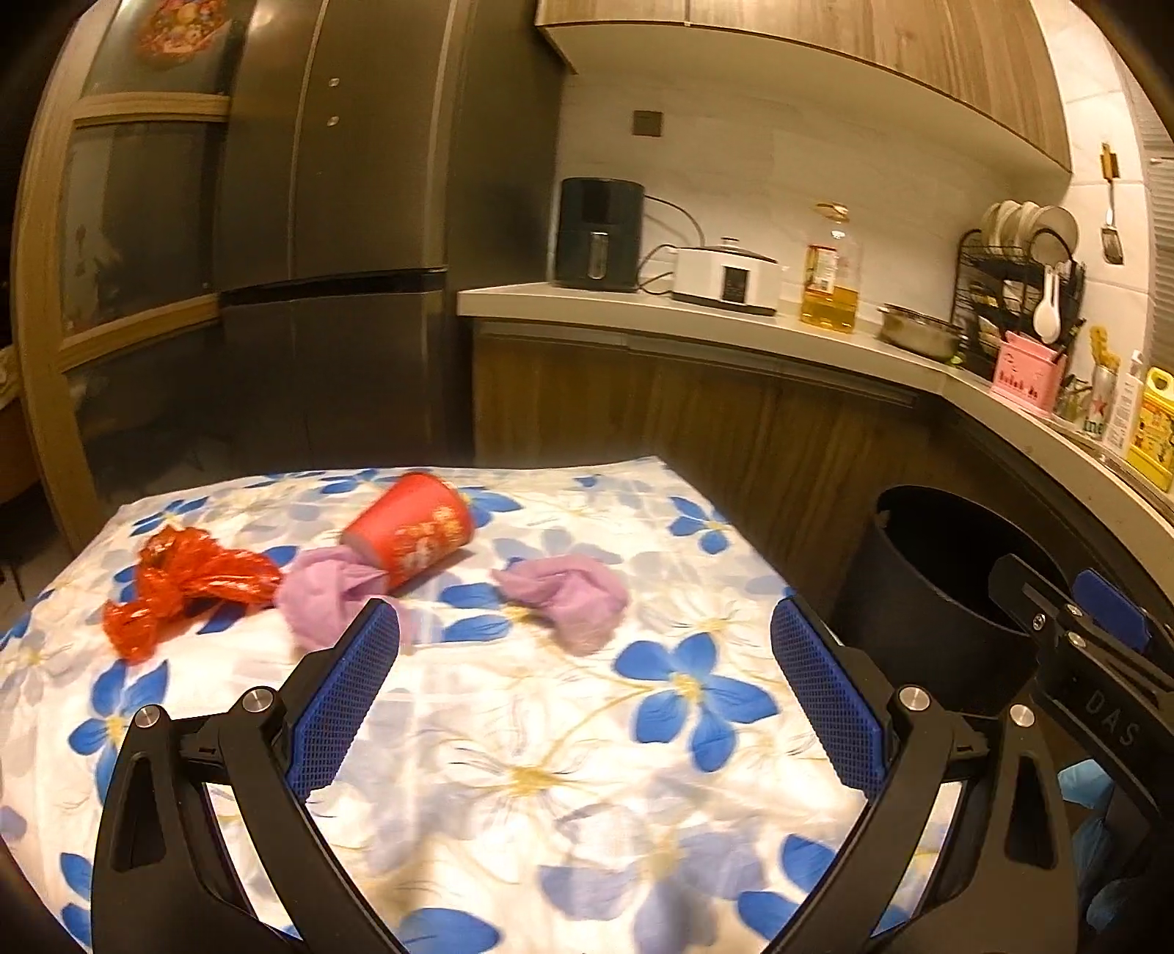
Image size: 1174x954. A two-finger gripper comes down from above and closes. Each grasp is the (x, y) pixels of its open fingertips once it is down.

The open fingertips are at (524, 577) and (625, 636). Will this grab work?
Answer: No

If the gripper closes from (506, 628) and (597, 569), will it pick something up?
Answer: Yes

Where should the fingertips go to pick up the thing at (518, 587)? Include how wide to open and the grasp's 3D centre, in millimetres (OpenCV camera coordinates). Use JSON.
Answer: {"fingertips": [[544, 662], [632, 586]], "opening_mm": 89, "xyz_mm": [6, 88, 274]}

